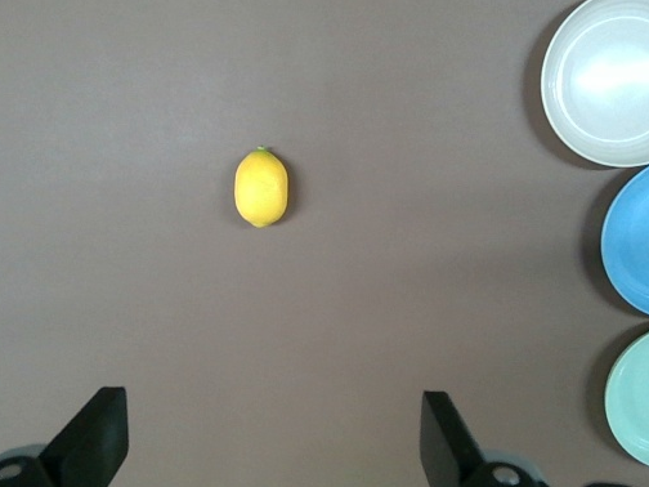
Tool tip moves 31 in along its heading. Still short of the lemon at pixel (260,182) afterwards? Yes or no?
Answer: No
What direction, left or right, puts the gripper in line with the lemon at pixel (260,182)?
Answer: left
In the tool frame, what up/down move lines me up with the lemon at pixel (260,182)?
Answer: 3.0 in up
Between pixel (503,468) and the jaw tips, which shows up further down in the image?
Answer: Pixel (503,468)
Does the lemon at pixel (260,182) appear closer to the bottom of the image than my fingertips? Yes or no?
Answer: No
